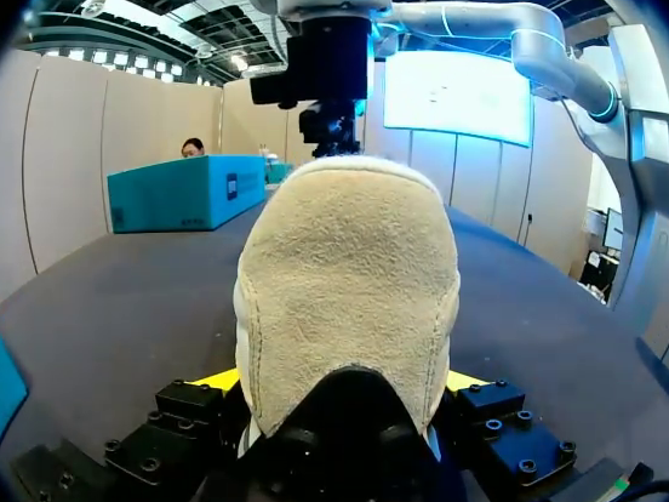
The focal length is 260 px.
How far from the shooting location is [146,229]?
44.0 cm

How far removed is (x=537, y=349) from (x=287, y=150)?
256.0 centimetres

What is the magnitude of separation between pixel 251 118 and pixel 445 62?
6.397 ft

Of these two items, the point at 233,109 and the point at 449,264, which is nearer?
the point at 449,264

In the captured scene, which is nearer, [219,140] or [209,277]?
[209,277]

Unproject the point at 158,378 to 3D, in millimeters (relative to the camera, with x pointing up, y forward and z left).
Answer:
(-79, 121, 115)

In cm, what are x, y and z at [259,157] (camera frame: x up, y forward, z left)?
(27.5, 68.8, 21.6)

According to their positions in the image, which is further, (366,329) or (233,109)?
(233,109)

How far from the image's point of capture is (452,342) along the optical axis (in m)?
0.17

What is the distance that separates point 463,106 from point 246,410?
1906 millimetres

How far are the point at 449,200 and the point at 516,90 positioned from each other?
1174mm

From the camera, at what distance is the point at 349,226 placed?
7.8cm

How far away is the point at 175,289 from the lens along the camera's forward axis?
231mm

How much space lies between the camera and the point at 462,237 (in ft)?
1.56

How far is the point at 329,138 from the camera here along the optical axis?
0.656ft

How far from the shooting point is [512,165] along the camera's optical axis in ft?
6.12

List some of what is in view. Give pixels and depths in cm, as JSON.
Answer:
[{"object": "shoe", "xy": [347, 291], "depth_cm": 7.7}]

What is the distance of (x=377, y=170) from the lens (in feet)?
0.26
